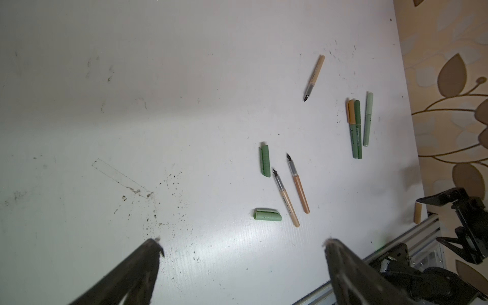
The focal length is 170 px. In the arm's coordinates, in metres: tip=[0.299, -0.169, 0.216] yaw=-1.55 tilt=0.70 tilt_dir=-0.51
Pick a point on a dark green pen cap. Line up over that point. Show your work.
Dark green pen cap: at (263, 214)
Spot straight below the gripper: (193, 200)
Gap right in the image ~ 0.125 m
Gap up in the image ~ -0.030 m
Image right, in the arm's axes = (cos(yaw), sin(yaw)) = (cos(-1.55), sin(-1.55)) = (0.021, -1.000)
Image up, in the arm's axes = (-sin(yaw), cos(yaw)) = (1.000, 0.021)
Move = gap right * image right + gap up * image up = 0.125 * (0.021, -1.000) + (-0.030) * (1.000, 0.021) = (-0.027, -0.126) m
Goal = tip + move = (0.299, -0.169) + (-0.027, -0.126) = (0.272, -0.295) m
Length of the move = sqrt((-0.027)**2 + (-0.126)**2) = 0.129 m
Already lined up (within 0.02 m)? 0.129 >= 0.02, so no
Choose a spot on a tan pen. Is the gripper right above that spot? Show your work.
Tan pen: at (283, 193)
Spot straight below the gripper: (193, 200)
Gap right in the image ~ 0.173 m
Gap up in the image ~ 0.004 m
Image right, in the arm's axes = (cos(yaw), sin(yaw)) = (cos(-1.55), sin(-1.55)) = (0.021, -1.000)
Image up, in the arm's axes = (-sin(yaw), cos(yaw)) = (1.000, 0.021)
Move = gap right * image right + gap up * image up = 0.173 * (0.021, -1.000) + 0.004 * (1.000, 0.021) = (0.008, -0.173) m
Goal = tip + move = (0.299, -0.169) + (0.008, -0.173) = (0.307, -0.342) m
Length of the move = sqrt(0.008**2 + (-0.173)**2) = 0.173 m
Lined up (within 0.02 m)? 0.173 >= 0.02, so no
